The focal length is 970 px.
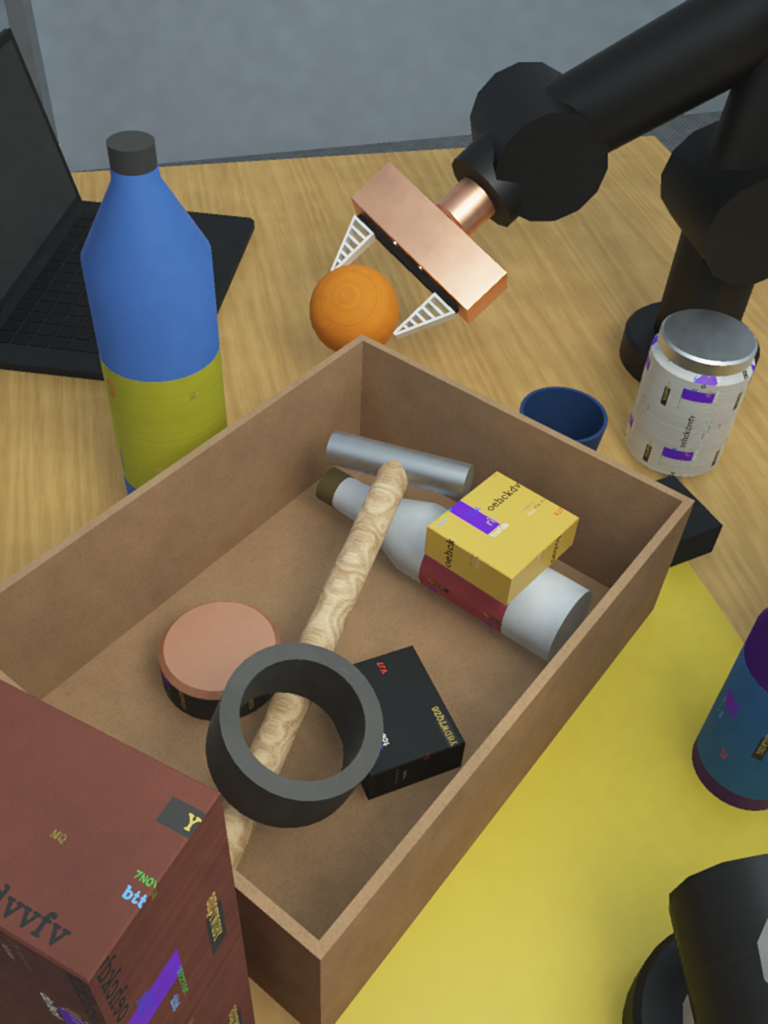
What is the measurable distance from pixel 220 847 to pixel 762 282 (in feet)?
3.275

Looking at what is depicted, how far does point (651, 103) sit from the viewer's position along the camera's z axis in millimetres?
806

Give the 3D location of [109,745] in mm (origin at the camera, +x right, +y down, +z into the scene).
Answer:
(-92, 78, 326)

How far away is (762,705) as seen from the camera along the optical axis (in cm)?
57.8

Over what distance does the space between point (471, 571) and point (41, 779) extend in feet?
1.340

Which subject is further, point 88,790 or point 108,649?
point 108,649

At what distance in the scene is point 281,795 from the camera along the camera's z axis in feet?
1.765

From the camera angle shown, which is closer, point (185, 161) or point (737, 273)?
point (737, 273)

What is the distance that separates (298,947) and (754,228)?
2.233ft

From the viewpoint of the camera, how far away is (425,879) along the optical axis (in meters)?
0.554

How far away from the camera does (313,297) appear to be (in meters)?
0.870

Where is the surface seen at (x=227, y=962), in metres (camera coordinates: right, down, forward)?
(-0.063, 0.183, 0.394)

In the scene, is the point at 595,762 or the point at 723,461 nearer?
the point at 595,762

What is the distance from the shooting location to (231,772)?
550mm

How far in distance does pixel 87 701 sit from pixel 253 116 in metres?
2.799

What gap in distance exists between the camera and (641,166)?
131.3cm

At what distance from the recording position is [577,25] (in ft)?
10.527
